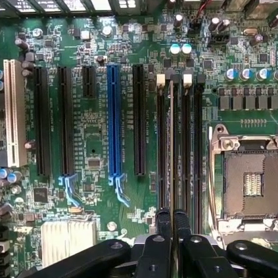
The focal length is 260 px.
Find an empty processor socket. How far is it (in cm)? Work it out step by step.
Location: (255, 183)
Opposite edges: (253, 151), (253, 219)
Apparent size = 219 - 151 = 68 px
True size ≈ 5.8 cm
Depth = focal length * true size / apparent size = 260 * 5.8 / 68 = 22.2 cm
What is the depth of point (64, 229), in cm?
21.6
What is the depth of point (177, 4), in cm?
21.1
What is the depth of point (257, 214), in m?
0.219
